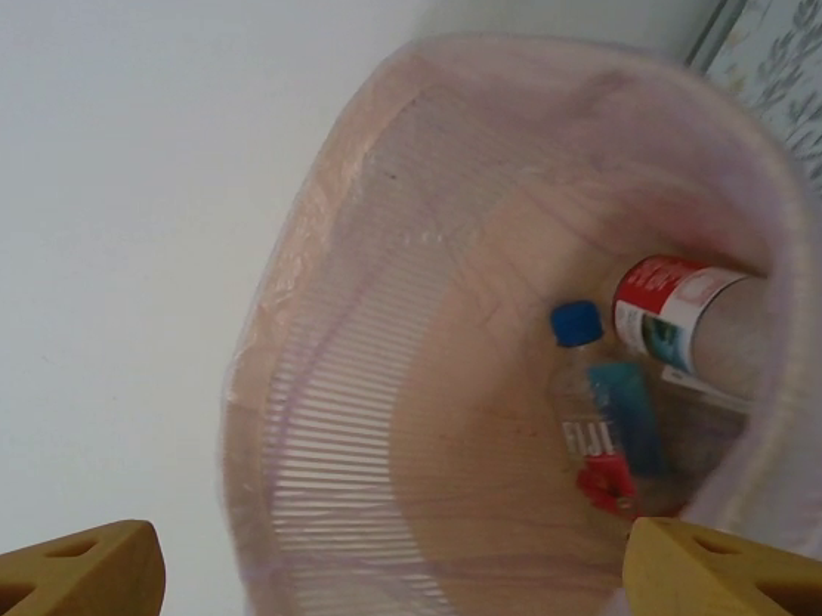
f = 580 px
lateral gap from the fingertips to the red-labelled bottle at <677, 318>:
right 6.0 in
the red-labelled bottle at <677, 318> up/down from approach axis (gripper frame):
down 2.1 in
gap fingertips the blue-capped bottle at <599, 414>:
11.9 in
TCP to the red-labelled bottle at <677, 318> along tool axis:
8.3 in
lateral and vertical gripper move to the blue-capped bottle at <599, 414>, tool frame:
right 5.2 in, then down 5.2 in
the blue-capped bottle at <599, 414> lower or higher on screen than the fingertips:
higher
